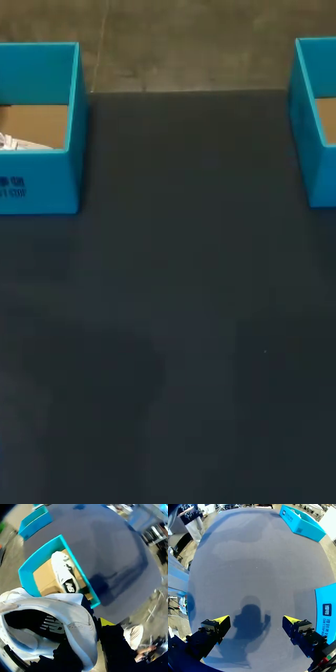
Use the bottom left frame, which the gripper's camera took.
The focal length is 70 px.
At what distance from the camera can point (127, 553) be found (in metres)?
0.412

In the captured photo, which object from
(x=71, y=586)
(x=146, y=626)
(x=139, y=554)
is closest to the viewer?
(x=71, y=586)

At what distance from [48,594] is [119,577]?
1.473ft

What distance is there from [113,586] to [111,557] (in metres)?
0.186

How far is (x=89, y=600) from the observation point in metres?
0.409

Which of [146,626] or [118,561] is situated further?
[146,626]

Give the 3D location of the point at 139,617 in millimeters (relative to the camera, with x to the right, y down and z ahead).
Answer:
(1154, 631, 1163)

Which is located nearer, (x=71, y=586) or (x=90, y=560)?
(x=71, y=586)

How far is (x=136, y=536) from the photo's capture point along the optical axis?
40.7 cm

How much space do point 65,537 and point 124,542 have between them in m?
0.426

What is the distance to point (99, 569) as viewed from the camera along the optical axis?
41.7 cm

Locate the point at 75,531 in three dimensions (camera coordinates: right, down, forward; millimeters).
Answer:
(-81, -405, 422)

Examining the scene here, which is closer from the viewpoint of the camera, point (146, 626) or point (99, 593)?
point (99, 593)

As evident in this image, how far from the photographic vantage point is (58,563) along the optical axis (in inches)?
13.18

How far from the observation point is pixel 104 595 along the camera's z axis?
0.417 meters

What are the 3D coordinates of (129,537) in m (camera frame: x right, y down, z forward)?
(0.346, -0.419, 0.410)

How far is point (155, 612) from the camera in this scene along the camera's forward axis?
1.145 m

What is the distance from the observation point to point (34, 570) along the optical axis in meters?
0.412

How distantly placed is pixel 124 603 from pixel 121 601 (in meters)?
0.022

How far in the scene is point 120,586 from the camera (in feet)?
1.360

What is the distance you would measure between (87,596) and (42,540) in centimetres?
56.0

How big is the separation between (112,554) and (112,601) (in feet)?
0.981

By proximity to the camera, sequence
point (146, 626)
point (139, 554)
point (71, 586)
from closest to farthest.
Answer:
1. point (71, 586)
2. point (139, 554)
3. point (146, 626)
